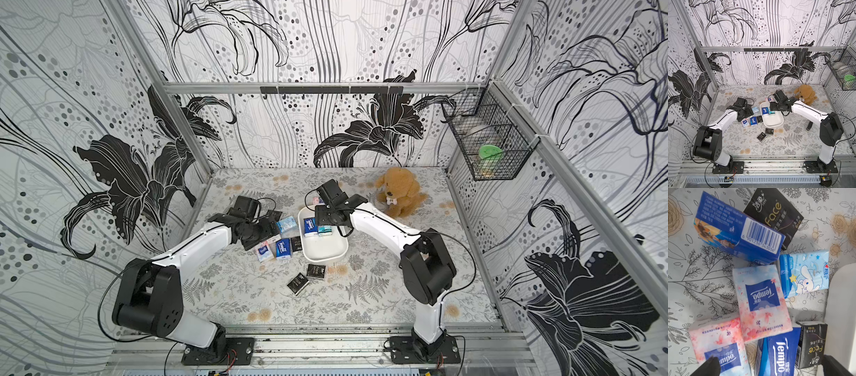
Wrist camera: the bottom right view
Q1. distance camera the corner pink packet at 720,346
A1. about 13 centimeters

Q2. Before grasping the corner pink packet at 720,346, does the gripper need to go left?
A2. yes

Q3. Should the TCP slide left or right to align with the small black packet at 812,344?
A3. right

